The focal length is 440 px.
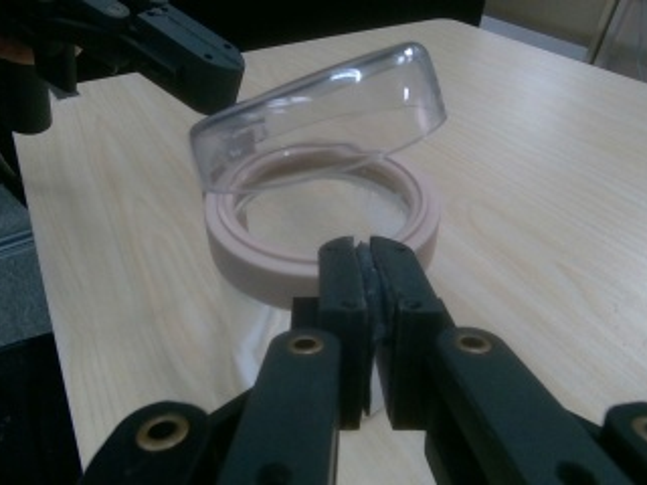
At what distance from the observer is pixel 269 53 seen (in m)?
0.529

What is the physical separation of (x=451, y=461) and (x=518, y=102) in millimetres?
444

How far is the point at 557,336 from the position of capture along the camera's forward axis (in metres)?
0.223

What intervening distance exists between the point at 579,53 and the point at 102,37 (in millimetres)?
1759

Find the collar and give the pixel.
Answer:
(322, 229)

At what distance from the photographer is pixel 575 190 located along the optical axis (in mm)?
321

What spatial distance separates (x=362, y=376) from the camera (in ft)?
0.250

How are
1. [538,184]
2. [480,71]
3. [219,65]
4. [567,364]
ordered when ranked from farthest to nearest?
[480,71], [538,184], [567,364], [219,65]

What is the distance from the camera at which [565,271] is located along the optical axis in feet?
0.845

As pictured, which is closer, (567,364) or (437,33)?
(567,364)

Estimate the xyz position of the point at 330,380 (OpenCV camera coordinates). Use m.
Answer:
(0.001, 0.019, 0.061)

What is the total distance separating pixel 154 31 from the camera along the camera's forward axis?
0.516ft

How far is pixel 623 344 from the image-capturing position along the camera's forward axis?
0.219 metres

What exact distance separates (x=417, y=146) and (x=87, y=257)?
25.9cm

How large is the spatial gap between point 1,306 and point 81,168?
105.1 centimetres

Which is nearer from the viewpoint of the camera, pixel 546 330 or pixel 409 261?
pixel 409 261

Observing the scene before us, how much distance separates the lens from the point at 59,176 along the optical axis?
0.326 m

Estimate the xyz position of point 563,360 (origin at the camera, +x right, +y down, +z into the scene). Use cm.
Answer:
(11.6, 5.7, 21.2)

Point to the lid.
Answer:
(322,116)
